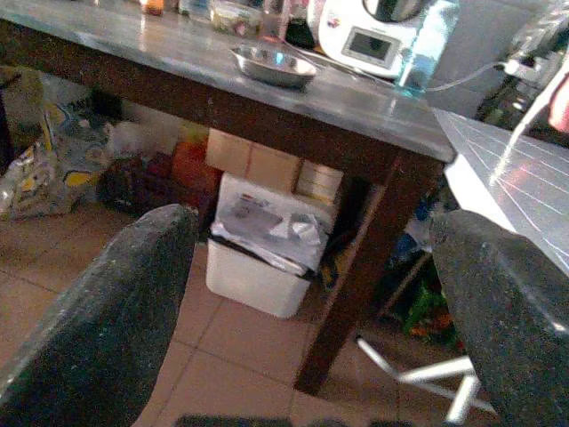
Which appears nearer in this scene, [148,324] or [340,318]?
[148,324]

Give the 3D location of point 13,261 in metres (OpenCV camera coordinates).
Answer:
(-0.782, 0.161, 1.030)

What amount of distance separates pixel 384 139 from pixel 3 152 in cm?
137.7

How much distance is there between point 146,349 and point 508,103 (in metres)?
1.028

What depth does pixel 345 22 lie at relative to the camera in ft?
2.881

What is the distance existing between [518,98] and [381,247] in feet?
1.739

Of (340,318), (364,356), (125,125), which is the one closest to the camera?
(340,318)

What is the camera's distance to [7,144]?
1.268 metres

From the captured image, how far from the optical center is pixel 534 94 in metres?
0.795

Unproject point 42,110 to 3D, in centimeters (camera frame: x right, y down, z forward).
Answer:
(-76.2, -29.9, 112.3)

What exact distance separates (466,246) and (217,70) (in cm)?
55.0

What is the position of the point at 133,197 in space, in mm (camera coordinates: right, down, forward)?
(-545, -34, 1290)

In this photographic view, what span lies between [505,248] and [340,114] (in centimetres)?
47.7

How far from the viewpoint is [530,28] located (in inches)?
34.15

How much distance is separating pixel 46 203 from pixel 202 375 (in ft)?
2.567

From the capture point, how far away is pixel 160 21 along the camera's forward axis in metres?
0.823

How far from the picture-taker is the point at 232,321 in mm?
1035

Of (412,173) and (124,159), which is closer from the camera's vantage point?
(412,173)

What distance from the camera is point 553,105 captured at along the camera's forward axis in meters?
0.711

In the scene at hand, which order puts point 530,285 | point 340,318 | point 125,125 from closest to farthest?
point 530,285
point 340,318
point 125,125

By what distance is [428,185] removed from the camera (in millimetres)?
561

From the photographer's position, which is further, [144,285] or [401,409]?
[401,409]

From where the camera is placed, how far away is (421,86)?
80.6 centimetres
